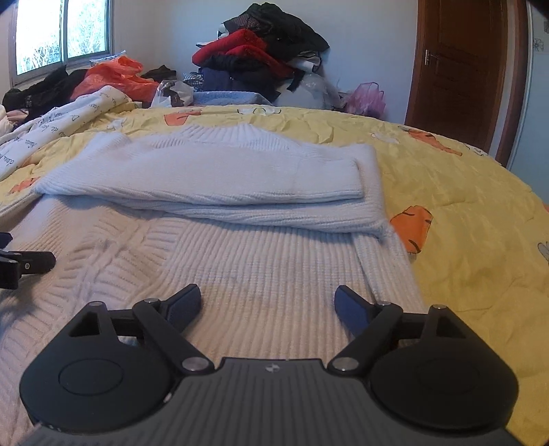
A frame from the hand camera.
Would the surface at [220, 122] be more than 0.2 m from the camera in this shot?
Yes.
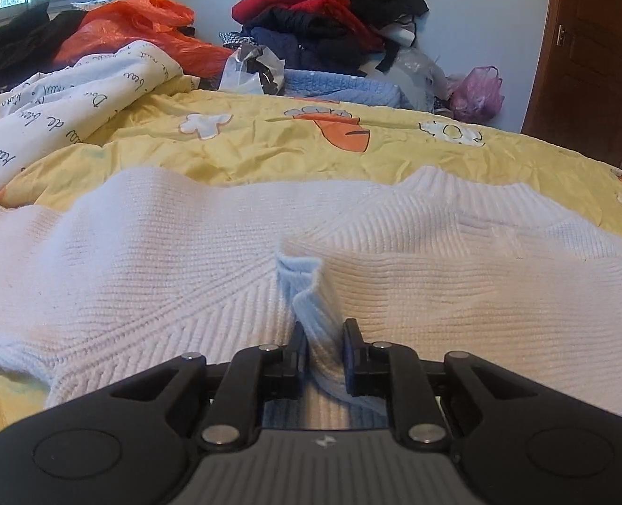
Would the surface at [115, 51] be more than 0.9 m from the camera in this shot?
No.
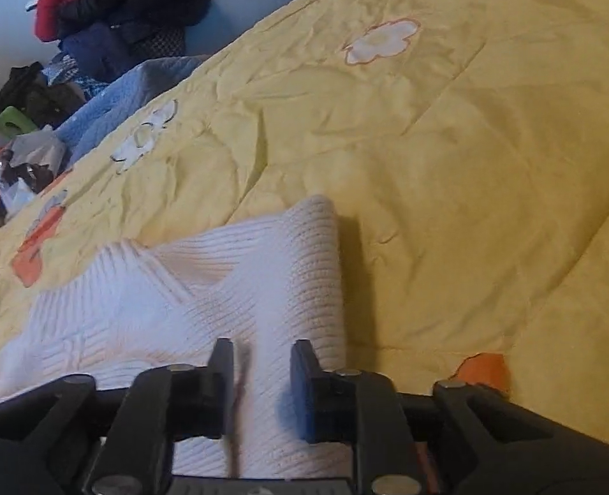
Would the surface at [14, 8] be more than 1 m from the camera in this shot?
Yes.
